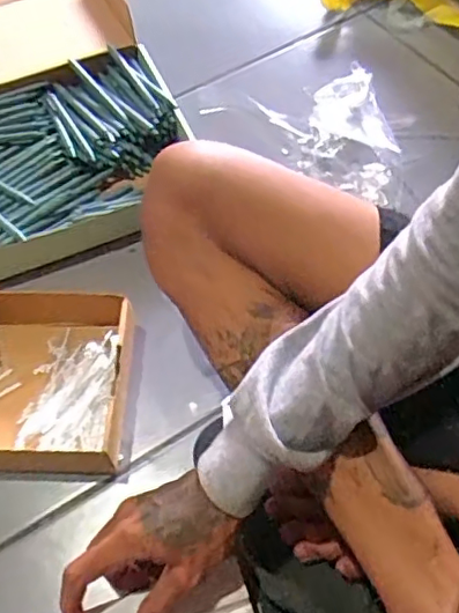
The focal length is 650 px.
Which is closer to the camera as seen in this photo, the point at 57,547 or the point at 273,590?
the point at 273,590

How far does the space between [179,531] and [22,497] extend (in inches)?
7.67

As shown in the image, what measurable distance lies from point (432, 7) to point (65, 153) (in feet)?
1.74

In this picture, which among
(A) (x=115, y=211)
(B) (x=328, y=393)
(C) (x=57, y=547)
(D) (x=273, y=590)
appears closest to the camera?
(B) (x=328, y=393)

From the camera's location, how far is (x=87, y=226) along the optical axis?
697 mm

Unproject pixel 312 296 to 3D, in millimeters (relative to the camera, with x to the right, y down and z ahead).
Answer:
(66, -9, 519)

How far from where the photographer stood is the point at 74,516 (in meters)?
0.58

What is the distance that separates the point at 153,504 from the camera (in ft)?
1.56

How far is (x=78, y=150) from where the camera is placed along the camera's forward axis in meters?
0.74

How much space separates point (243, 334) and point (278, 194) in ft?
0.41

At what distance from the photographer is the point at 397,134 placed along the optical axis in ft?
2.40

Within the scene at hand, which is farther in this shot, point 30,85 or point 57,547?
point 30,85

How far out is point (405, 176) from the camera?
0.73 metres

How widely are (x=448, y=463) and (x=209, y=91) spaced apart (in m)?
0.54

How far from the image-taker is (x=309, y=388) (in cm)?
44.7

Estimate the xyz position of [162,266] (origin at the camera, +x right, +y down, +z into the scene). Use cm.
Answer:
(-5.4, -3.3, 52.2)

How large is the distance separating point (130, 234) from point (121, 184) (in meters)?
0.07

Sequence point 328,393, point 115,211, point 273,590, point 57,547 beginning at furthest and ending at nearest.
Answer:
1. point 115,211
2. point 57,547
3. point 273,590
4. point 328,393

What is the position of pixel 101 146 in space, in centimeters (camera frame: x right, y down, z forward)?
(-14.9, -18.7, 74.6)

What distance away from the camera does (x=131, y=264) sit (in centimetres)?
72.0

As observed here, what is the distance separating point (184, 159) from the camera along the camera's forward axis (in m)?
0.53

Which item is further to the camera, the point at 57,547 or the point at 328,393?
the point at 57,547

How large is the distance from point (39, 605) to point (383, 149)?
0.57 m
